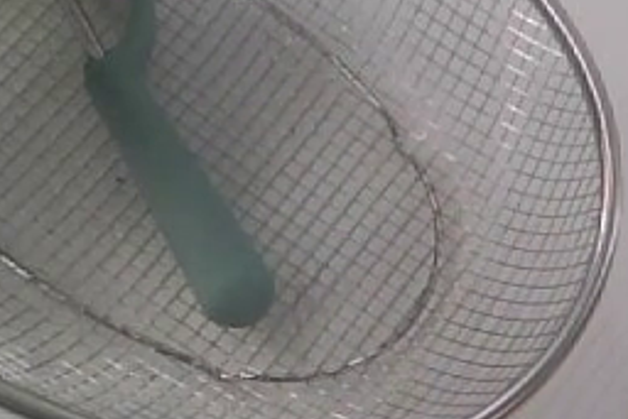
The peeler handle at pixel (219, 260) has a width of 2 cm.
